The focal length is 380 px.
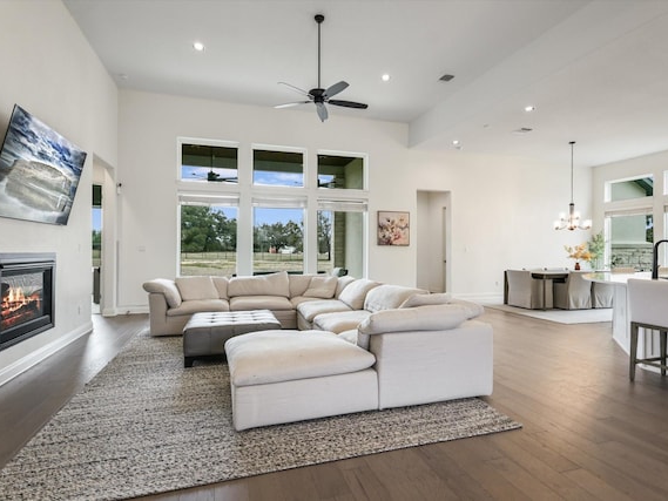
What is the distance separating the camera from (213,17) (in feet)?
14.7

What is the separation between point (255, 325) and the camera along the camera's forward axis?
12.6 feet

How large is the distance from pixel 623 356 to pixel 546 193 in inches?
244

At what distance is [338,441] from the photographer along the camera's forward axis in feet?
7.21

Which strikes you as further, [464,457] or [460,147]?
[460,147]

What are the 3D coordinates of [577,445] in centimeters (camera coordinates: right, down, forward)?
(142, 114, 217)

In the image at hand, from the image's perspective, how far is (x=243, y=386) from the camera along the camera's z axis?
2287 millimetres

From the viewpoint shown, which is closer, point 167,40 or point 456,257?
point 167,40

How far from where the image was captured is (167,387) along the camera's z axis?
10.1 ft

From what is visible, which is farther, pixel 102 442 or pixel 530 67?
pixel 530 67

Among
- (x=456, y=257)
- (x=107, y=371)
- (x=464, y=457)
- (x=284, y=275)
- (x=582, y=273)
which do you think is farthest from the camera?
(x=456, y=257)

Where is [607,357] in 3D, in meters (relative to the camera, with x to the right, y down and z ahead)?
(2.96, 1.15, 4.01)

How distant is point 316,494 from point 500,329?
4519 millimetres

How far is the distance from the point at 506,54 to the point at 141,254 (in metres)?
6.64

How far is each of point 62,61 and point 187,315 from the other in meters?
3.30

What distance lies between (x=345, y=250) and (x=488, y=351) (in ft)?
17.8

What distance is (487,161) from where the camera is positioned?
8851 millimetres

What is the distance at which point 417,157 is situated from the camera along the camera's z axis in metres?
8.38

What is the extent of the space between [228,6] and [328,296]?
3870 mm

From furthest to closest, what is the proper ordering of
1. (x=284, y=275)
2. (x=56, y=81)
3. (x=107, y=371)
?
(x=284, y=275) > (x=56, y=81) > (x=107, y=371)

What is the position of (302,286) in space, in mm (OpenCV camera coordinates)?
(-489, 570, 5943)

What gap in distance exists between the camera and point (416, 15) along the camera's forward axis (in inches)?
173

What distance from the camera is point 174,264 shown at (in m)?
6.96
